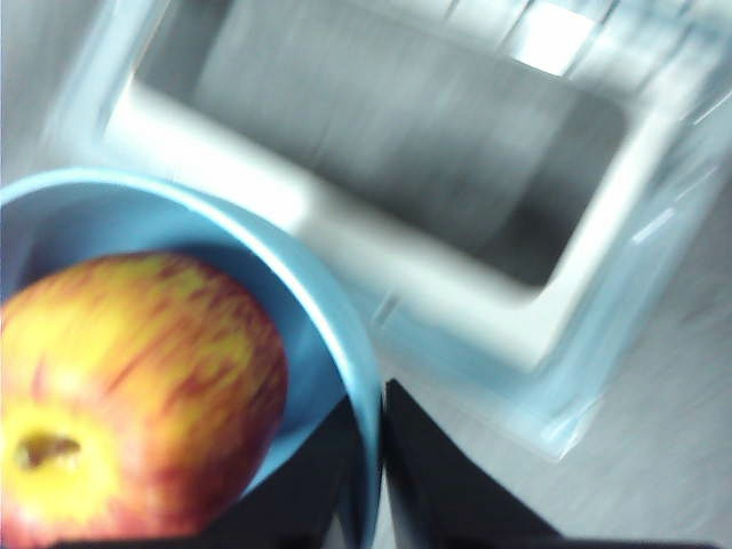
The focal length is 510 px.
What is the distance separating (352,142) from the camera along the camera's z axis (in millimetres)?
256

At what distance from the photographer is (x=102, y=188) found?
0.12 metres

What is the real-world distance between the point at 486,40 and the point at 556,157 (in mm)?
64

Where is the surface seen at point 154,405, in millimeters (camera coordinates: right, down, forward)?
(-38, 23, 90)

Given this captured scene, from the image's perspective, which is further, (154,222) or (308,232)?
(308,232)

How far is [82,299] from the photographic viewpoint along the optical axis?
0.09 m

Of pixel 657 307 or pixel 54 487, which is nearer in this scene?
pixel 54 487

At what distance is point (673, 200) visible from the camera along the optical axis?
0.22m

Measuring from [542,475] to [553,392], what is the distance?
0.118 ft

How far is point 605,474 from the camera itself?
0.717 feet

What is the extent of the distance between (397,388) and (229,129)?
20.7 cm

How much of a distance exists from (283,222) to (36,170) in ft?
0.55

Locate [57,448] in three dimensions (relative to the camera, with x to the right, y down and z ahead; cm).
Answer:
(-5.7, 3.2, 9.3)

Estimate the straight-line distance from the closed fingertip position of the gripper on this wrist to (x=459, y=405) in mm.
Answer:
123

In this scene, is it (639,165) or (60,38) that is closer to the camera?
(639,165)

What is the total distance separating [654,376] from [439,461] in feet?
0.56

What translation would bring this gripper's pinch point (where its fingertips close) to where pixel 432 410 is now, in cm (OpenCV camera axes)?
(2.6, 3.4, 11.6)

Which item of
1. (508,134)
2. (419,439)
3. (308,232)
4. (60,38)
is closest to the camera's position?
(419,439)

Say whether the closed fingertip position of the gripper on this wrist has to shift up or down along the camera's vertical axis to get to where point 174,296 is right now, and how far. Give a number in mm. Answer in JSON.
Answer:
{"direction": "up", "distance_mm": 25}

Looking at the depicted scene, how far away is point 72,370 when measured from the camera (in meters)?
0.09

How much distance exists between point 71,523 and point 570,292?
0.20 m

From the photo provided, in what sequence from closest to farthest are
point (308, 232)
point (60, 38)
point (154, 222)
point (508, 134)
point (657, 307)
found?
point (154, 222), point (657, 307), point (508, 134), point (308, 232), point (60, 38)

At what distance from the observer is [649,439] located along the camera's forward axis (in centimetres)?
21.4

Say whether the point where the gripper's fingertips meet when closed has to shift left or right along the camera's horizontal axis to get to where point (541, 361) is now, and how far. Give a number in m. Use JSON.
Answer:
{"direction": "right", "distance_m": 0.072}

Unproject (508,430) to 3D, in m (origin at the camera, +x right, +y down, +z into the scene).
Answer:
(0.059, 0.070, 0.230)

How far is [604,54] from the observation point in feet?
0.74

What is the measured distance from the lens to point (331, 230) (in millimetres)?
257
